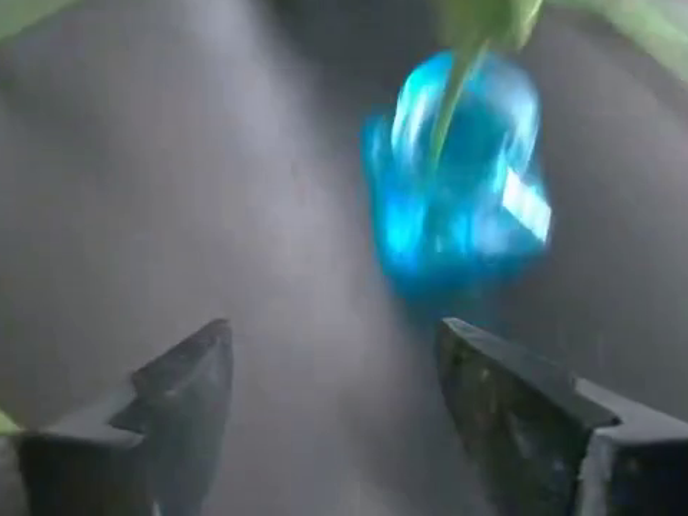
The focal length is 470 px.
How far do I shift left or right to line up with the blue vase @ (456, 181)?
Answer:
4.4 cm right
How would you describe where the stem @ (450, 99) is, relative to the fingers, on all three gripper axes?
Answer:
4.0 cm right, 5.1 cm up and 6.9 cm forward
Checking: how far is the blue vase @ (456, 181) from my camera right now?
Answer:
Approximately 16.2 cm
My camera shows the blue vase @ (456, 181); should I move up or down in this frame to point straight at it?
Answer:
Up
